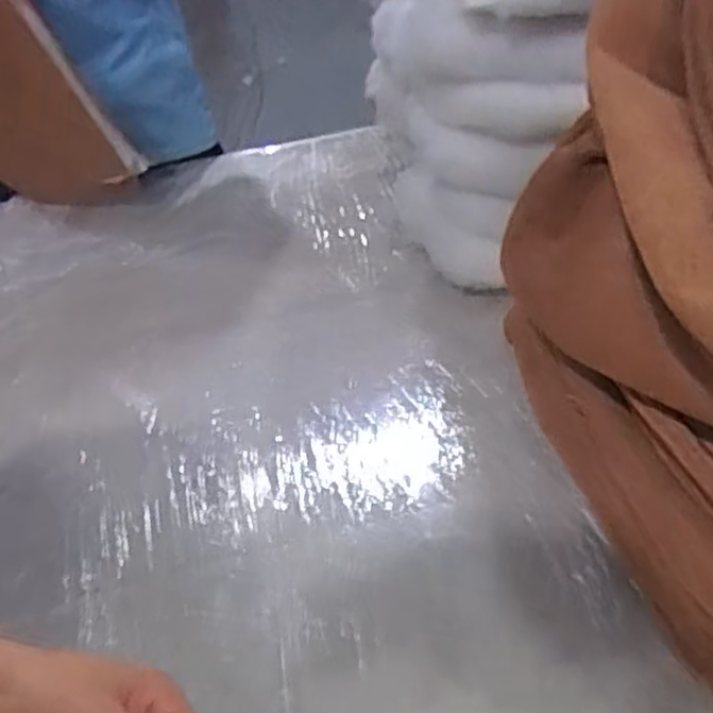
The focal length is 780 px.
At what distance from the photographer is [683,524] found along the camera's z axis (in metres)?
0.48

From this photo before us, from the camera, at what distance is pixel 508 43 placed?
27.29 inches

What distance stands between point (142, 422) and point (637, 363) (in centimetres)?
45.8

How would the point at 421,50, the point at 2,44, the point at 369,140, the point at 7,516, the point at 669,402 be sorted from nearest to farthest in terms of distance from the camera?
the point at 669,402, the point at 7,516, the point at 421,50, the point at 2,44, the point at 369,140

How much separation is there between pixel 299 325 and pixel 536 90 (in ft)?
1.09

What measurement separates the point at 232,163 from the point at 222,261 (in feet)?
0.87

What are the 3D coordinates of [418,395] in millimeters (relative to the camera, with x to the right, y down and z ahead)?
(59, 38, 726)

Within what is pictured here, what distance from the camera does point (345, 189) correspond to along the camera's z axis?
104.0 centimetres

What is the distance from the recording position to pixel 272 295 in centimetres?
87.9

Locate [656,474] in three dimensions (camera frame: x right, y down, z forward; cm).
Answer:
(20.5, 8.1, 51.0)

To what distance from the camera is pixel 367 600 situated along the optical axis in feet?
1.89

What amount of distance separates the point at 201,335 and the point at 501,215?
0.34 m

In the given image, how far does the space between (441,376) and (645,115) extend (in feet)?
1.12

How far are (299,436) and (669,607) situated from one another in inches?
13.91

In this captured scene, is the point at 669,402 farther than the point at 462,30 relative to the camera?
No

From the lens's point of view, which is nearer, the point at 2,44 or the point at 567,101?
the point at 567,101

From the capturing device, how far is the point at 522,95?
0.70m

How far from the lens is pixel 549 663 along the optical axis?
49.2 centimetres

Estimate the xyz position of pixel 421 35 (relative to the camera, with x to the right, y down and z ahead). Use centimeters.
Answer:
(6.4, -30.4, 75.7)

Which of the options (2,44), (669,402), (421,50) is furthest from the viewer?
(2,44)

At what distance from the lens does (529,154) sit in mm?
726

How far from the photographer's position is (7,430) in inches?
29.09

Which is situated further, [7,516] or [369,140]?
[369,140]
